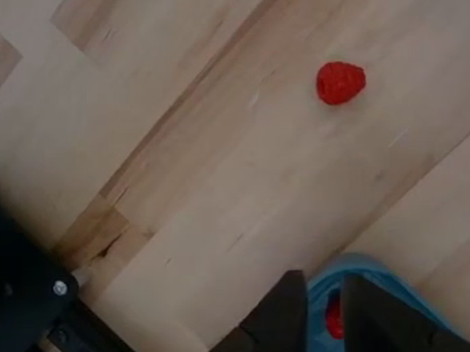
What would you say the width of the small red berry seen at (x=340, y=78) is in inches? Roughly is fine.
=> 1 inch
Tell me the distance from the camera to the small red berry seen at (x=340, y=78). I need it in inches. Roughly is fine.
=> 9 inches
